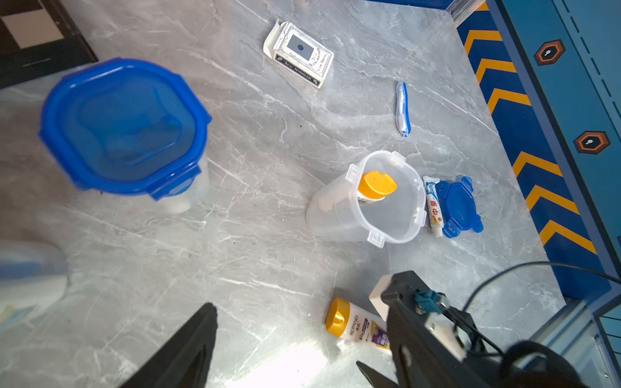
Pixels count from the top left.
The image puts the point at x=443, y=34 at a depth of 21 inches.
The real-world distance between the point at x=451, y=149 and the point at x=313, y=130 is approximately 12 inches.
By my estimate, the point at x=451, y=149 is 18 inches from the camera.
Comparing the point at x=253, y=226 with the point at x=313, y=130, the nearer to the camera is the point at x=253, y=226.
